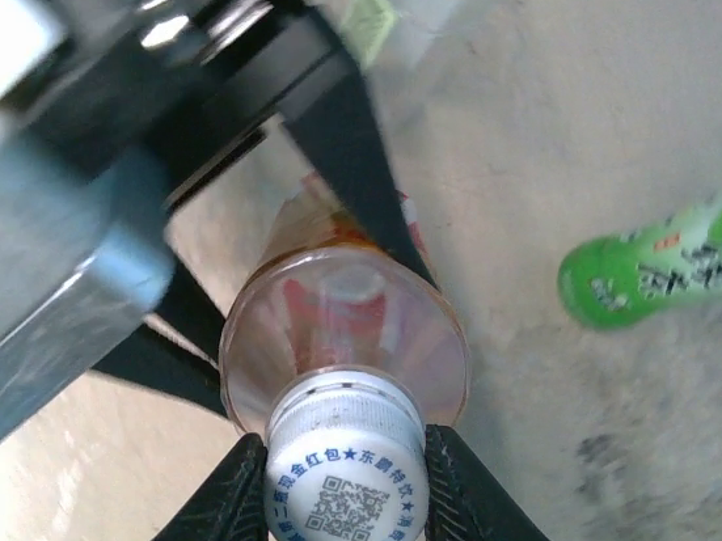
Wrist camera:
Q1. Please report how much more distance separates the camera from the amber bottle at (343, 317) than from the white cap at (345, 498). (in m) No need to be exact.
A1. 0.04

Q2. Please report how much more distance separates the camera from the point at (437, 139) than from the point at (146, 540). (in m) No need to be exact.
A2. 0.13

Q3. Please report how much more distance separates the camera from the point at (659, 17) than from the point at (422, 232). (in m) No need to be exact.
A3. 0.15

Q4. Please report how much more distance separates the camera from the point at (703, 64) than from the point at (349, 287). (in m) No need to be exact.
A4. 0.39

Q5. Tell me the distance between the camera and the point at (456, 59). (in m) No need to be exact.
A5. 0.42

